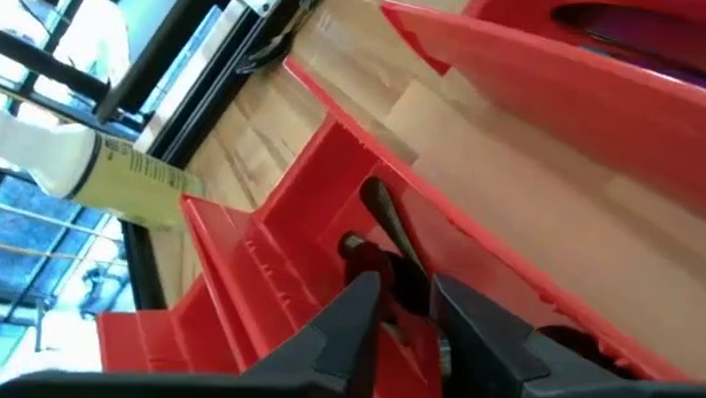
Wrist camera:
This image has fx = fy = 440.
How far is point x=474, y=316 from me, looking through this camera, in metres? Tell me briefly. Looking through the camera, point x=474, y=316 is about 0.076 m away.
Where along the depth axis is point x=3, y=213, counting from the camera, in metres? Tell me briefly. Measured from the camera, point x=3, y=213 is 2.789 m away.
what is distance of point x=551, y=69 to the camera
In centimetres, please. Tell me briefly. Point x=551, y=69 appears at a camera distance of 14.9 cm.
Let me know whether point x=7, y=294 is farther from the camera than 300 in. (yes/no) no
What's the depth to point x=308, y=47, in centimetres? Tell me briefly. Point x=308, y=47 appears at a camera distance of 43.9 cm.
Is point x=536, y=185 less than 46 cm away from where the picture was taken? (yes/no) yes
